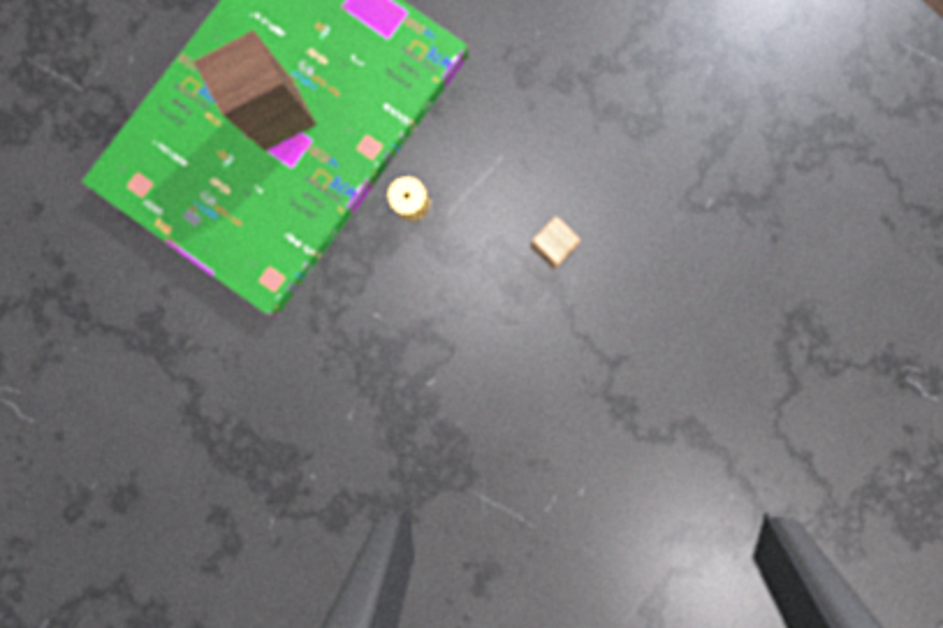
<question>gripper to the book located at (311, 177): go left or go right? Return JSON.</question>
<answer>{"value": "left"}</answer>
<question>gripper to the gear located at (408, 200): go left or go right? Return JSON.</question>
<answer>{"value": "left"}</answer>
<question>gripper to the block located at (256, 91): go left or go right? Return JSON.</question>
<answer>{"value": "left"}</answer>
